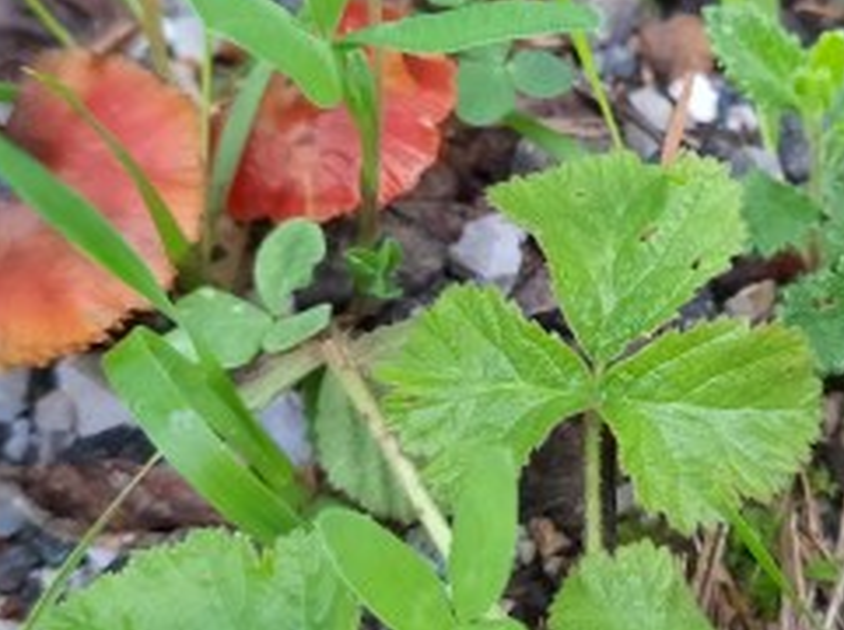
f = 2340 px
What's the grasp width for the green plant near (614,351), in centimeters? 4.3
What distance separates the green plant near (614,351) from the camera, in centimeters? 24.9
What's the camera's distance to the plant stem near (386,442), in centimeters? 26.2
